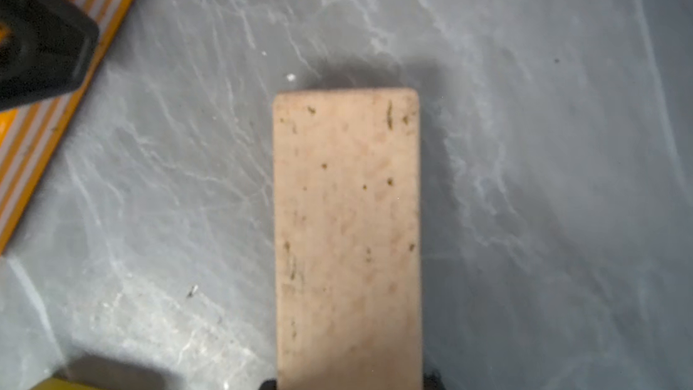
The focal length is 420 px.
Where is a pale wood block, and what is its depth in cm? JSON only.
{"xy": [348, 219], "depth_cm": 8.2}
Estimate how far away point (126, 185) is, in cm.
10.1
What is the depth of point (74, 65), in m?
0.087
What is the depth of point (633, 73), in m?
0.093
